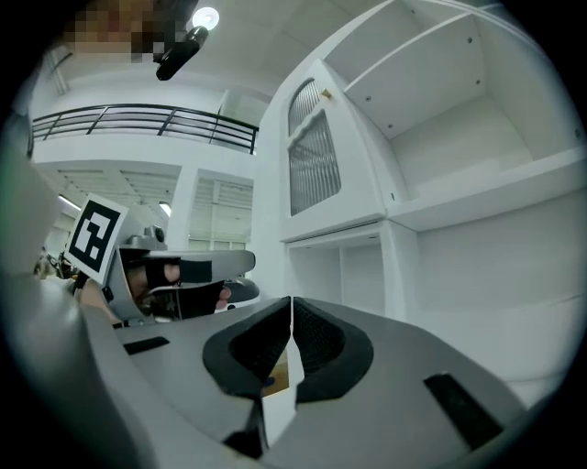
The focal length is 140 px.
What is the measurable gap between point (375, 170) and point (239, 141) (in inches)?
104.44

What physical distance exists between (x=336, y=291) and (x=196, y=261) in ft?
1.543

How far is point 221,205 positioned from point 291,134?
9.173 feet

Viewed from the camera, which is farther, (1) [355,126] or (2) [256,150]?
(2) [256,150]

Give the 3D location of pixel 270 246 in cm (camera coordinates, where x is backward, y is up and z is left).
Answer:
(-115.7, -12.8, 20.1)

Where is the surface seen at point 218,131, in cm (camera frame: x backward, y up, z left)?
(-188.4, 171.0, 127.7)

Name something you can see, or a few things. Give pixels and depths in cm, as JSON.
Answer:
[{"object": "door", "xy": [315, 155], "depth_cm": 30.7}]

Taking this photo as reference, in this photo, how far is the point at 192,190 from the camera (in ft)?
4.630

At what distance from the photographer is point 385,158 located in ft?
0.829

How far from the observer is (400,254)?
0.595ft

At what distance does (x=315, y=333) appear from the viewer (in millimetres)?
77

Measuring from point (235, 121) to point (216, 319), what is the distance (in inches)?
120.28

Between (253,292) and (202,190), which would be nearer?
(253,292)

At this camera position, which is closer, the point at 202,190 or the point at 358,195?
the point at 358,195

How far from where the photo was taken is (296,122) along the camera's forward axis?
0.401 metres

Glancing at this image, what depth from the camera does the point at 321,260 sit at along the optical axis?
45.1cm

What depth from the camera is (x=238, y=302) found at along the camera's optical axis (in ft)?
2.591

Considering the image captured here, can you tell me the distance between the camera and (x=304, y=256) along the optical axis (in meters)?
0.414
